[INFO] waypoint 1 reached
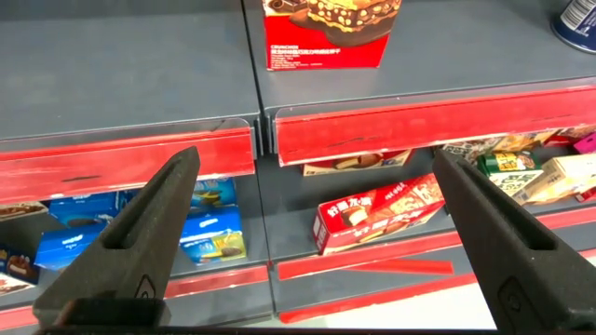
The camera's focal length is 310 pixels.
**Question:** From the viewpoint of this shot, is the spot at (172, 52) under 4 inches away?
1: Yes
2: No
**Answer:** 2

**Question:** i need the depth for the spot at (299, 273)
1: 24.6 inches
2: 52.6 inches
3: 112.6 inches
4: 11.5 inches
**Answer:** 1

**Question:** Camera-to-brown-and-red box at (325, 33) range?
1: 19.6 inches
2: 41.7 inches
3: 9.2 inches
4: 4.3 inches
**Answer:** 3

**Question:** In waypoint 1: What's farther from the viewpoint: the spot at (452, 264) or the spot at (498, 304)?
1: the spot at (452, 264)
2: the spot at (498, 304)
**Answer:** 1

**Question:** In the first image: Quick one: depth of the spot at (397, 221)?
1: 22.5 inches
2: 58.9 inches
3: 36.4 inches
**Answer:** 1

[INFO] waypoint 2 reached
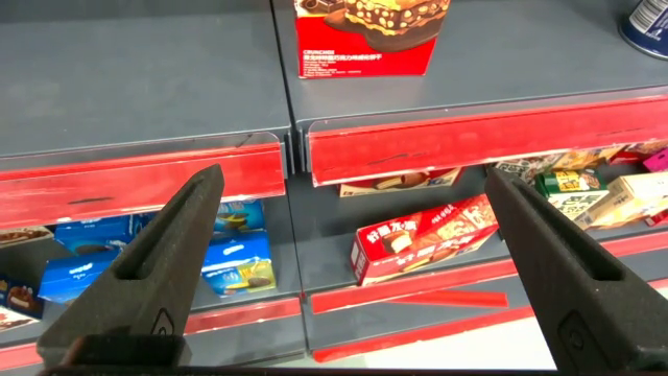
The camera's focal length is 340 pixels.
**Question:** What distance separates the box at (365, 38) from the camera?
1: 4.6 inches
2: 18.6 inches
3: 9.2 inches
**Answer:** 3

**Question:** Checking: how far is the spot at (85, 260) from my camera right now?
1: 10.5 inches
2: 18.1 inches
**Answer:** 2

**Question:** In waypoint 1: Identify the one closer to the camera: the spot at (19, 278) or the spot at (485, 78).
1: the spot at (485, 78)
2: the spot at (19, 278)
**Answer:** 1

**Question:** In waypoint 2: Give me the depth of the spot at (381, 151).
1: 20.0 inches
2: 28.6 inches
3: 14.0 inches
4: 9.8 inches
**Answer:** 4

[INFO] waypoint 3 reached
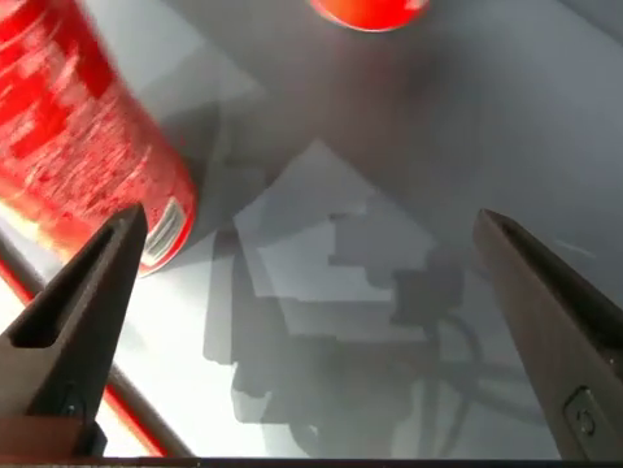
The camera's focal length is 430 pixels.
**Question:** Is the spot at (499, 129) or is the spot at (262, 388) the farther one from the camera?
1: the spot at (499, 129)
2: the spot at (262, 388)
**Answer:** 1

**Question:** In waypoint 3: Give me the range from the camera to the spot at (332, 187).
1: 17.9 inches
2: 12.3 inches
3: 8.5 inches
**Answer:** 3

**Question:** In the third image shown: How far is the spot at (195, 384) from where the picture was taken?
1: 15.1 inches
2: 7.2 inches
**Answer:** 2

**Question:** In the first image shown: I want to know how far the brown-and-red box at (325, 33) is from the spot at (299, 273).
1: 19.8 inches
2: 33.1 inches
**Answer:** 1

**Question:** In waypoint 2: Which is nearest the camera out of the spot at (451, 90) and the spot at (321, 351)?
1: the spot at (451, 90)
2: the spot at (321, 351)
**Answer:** 1

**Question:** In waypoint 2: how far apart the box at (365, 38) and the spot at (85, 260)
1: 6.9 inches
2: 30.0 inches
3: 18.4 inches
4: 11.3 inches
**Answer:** 3

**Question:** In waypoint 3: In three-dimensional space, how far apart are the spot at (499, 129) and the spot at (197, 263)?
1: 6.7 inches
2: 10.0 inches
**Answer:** 1

